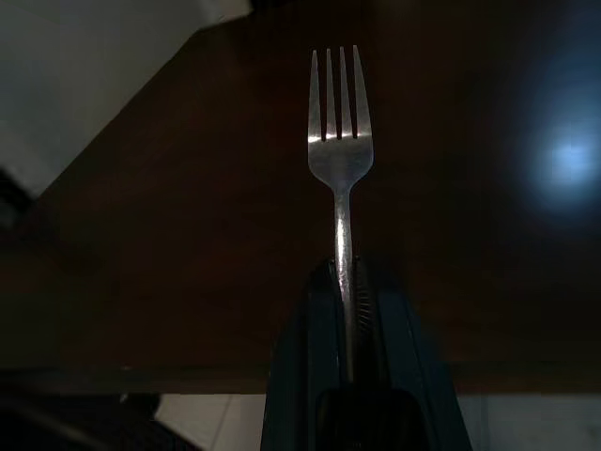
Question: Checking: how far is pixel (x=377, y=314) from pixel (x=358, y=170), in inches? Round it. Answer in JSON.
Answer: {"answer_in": 3}

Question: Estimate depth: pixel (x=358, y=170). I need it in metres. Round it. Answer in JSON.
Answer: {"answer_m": 0.14}

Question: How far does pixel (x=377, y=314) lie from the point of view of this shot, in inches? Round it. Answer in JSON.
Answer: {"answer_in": 3}

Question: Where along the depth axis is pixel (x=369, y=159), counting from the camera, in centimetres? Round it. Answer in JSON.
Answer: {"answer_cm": 14}

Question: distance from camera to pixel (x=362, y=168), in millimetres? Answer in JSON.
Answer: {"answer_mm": 139}

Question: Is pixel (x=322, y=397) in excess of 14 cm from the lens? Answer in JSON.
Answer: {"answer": false}

